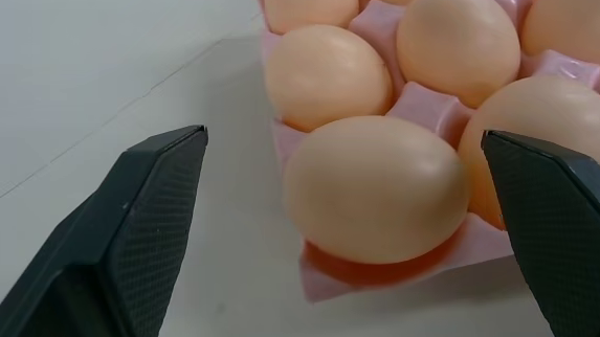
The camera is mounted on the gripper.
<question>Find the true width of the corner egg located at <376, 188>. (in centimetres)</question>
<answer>4.6</answer>
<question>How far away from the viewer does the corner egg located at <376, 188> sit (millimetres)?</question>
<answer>94</answer>
